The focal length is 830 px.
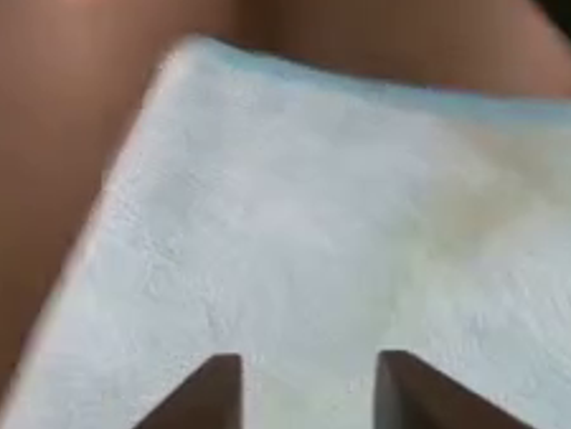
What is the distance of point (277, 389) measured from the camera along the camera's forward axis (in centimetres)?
16.7

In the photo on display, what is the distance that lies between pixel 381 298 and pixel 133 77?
0.117 m

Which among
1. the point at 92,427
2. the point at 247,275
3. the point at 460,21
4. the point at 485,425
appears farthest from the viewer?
the point at 460,21

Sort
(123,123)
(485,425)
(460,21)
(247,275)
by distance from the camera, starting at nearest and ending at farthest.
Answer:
(485,425), (247,275), (123,123), (460,21)

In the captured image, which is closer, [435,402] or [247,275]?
[435,402]

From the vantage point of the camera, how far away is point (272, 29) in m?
0.278

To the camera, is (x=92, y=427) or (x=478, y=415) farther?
(x=92, y=427)

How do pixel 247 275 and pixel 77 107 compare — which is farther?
pixel 77 107

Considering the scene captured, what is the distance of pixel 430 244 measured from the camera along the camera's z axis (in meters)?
0.199

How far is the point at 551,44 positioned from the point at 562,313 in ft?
0.380

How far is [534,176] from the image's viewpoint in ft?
0.718

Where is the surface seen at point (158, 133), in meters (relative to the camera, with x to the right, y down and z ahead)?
(-0.037, -0.023, 0.235)

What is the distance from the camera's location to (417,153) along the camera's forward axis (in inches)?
8.92

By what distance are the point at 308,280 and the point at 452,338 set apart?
35 millimetres

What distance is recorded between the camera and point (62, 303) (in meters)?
0.185

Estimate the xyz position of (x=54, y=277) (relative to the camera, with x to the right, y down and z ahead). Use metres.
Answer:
(-0.055, 0.015, 0.191)

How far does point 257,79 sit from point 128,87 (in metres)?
0.040

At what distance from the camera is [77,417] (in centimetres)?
16.1

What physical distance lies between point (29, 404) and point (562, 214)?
13.4 centimetres

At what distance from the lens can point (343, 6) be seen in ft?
0.949

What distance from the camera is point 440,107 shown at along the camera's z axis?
242 millimetres

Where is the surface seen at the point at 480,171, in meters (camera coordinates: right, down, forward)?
(0.051, -0.011, 0.221)

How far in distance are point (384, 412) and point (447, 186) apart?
0.125m
